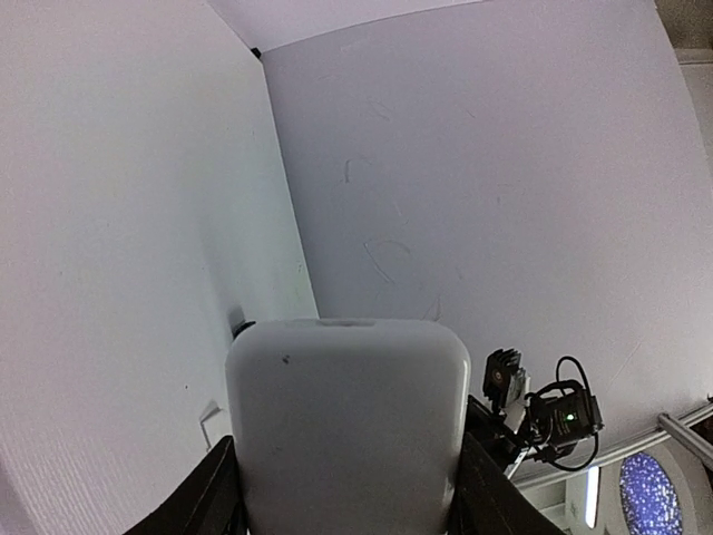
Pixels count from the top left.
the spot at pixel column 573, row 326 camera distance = 67.5 cm
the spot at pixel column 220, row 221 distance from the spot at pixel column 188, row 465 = 24.4 cm
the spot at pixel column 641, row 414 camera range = 66.0 cm
